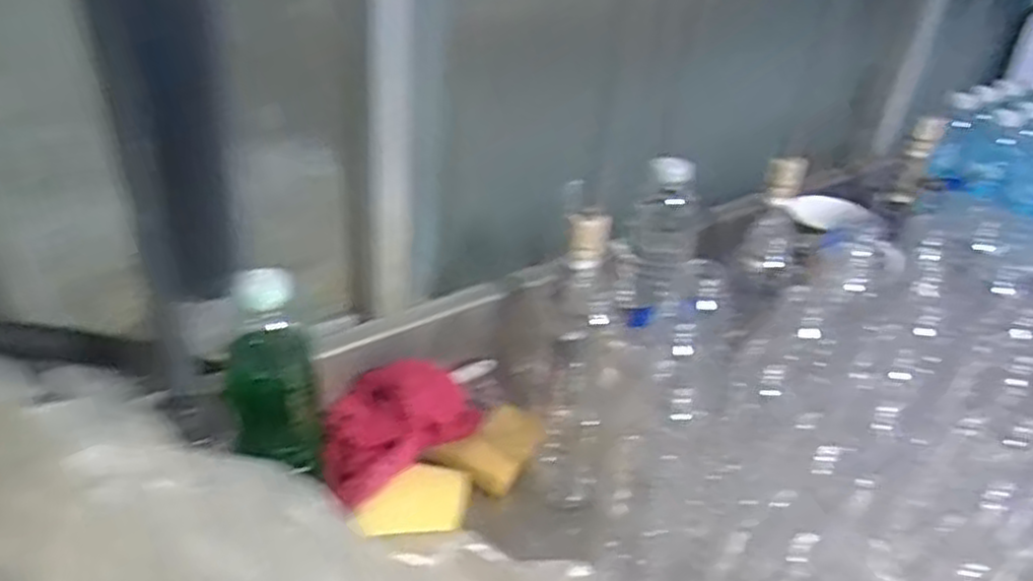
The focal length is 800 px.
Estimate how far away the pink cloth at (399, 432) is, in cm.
63.8
